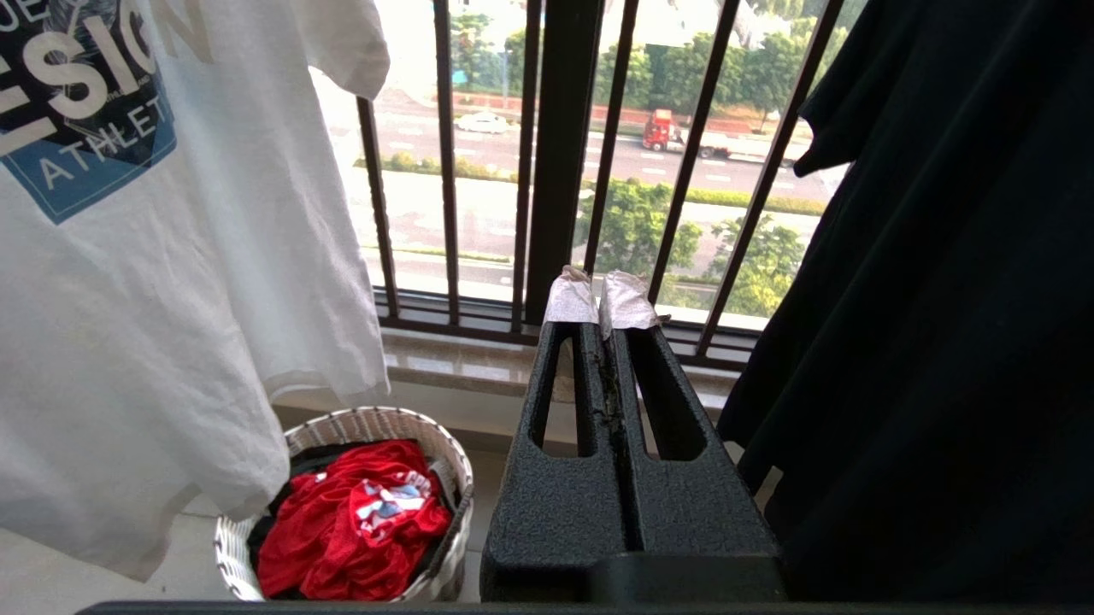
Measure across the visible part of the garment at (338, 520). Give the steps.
True span ≈ 25.8 cm
Endpoints: (276, 520), (450, 520)
Span in pixels = 450 - 276 = 174 px
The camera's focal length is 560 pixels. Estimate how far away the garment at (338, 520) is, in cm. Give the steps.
Depth = focal length · true span / span in pixels = 560 · 25.8 / 174 = 83.0 cm
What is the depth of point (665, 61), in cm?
74.7
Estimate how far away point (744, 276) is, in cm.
101.3
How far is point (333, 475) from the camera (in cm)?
81.2
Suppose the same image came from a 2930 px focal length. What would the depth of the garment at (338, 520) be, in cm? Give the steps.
Depth = focal length · true span / span in pixels = 2930 · 25.8 / 174 = 434.4 cm
